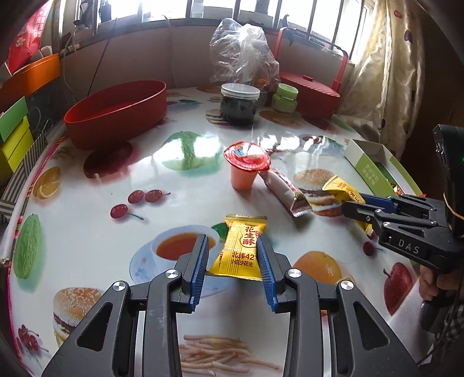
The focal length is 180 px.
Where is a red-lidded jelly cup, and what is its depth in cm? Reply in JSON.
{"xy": [247, 159], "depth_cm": 17.2}
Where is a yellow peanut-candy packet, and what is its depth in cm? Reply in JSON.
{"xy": [237, 261], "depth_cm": 10.6}
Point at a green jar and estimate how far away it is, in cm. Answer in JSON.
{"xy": [284, 100], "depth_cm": 34.3}
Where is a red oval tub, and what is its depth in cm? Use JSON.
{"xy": [118, 113], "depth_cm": 19.9}
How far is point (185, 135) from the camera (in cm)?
26.0
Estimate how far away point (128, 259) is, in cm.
13.1
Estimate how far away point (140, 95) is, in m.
0.334
